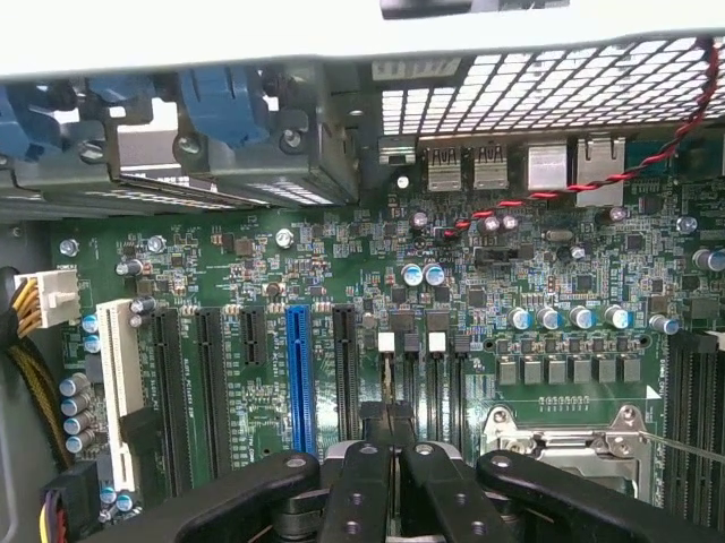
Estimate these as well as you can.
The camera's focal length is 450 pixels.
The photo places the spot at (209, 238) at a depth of 200 millimeters.
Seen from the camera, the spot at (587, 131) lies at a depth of 153 millimeters.
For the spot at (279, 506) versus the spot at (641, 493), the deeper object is the spot at (641, 493).
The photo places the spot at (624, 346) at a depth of 192 millimeters.
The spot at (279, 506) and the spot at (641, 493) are 183 millimeters apart.
